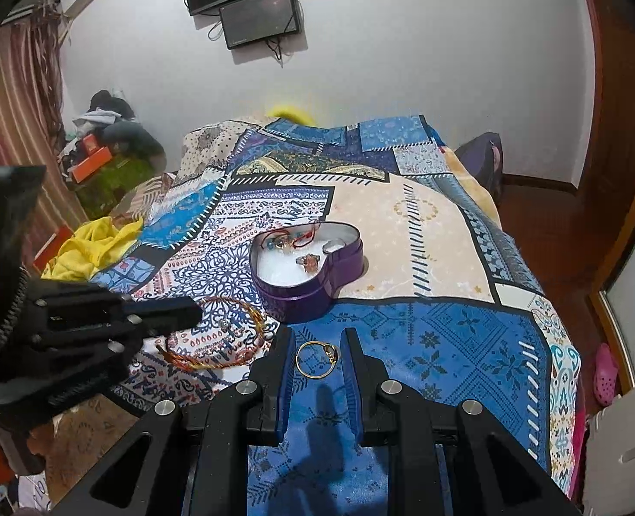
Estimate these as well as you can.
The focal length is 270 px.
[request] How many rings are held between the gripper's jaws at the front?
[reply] Just one
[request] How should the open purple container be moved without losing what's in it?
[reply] Keep it level and lift gently
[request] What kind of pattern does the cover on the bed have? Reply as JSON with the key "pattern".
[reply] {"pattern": "patchwork"}
[request] Which one is more distant from the lens: the yellow cloth at <93, 245> or the bed at <430, 227>? Reply in plain English.
[reply] The farther one is the yellow cloth.
